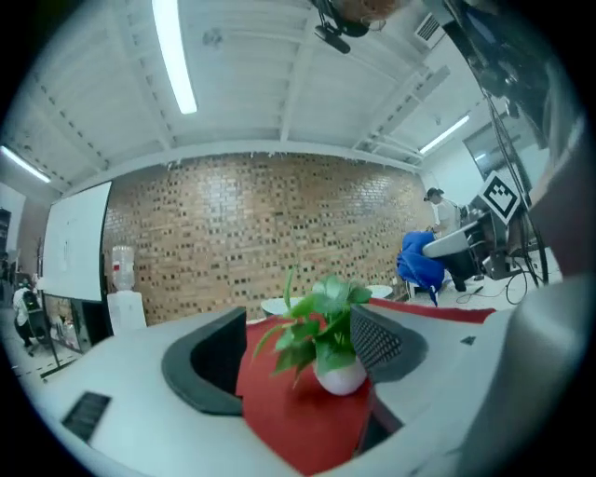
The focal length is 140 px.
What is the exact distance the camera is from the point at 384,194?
8.560ft

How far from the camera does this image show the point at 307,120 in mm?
2135

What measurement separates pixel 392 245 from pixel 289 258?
6.403 feet

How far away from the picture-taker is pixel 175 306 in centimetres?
129.8

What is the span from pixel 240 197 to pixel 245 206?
0.521 ft

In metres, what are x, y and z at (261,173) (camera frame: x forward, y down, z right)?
(1.971, -0.965, -0.558)

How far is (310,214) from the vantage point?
201.1 centimetres

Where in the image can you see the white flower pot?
(340, 378)

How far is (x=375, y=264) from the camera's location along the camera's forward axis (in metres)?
2.151

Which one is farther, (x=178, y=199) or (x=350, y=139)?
(x=350, y=139)

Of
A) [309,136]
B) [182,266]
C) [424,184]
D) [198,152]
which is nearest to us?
[182,266]

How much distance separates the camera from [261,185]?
192.2 cm

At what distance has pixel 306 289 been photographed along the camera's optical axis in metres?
1.728

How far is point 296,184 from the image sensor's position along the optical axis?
2079 mm

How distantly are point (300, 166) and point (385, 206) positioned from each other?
1802 mm

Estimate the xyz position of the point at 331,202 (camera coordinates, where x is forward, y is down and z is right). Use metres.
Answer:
(2.169, -0.565, 0.509)

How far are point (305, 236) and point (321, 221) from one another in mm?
348
